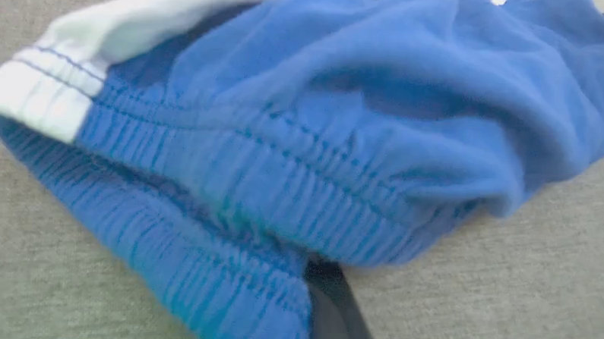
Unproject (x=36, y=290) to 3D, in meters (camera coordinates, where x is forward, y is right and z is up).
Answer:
(0.082, -0.064, -0.029)

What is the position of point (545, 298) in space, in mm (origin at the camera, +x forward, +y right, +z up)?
(122, 78, -42)

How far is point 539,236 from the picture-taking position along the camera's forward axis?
0.138 metres

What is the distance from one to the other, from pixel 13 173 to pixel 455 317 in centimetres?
13.4

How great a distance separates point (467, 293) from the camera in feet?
0.377

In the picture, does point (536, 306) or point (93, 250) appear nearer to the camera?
point (93, 250)

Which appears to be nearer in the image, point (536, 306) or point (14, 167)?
point (14, 167)

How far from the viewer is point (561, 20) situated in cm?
21.2

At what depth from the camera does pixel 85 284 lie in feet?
0.281

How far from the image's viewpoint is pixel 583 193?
161 mm

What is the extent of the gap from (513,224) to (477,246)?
0.070ft

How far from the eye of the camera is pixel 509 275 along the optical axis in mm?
124

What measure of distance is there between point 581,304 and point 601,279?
0.017m

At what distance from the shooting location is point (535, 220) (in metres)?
0.142

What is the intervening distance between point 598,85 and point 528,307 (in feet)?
0.379

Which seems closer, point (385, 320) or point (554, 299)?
point (385, 320)

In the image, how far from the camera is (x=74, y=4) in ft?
0.494
